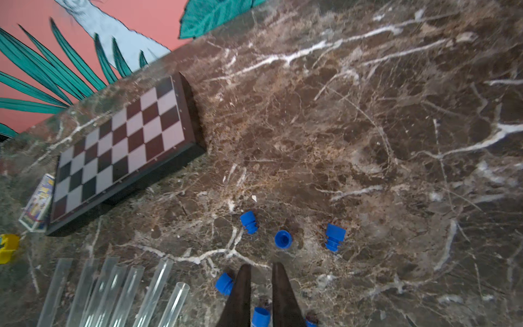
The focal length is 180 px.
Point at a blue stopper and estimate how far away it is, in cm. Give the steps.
Pixel: (248, 218)
Edges: (245, 213), (254, 232)
Span in pixels = √((254 - 245)² + (232 - 213)²) = 21 px
Real span ≈ 2.2 cm
Depth = focal length × real span / span in pixels = 180 × 2.2 / 21 = 18.9 cm
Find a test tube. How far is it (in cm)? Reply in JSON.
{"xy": [164, 267], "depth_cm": 22.7}
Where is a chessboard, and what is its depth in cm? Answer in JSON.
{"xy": [146, 143], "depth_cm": 26.8}
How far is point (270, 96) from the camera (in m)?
0.257
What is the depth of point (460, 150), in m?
0.166
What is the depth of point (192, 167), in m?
0.262
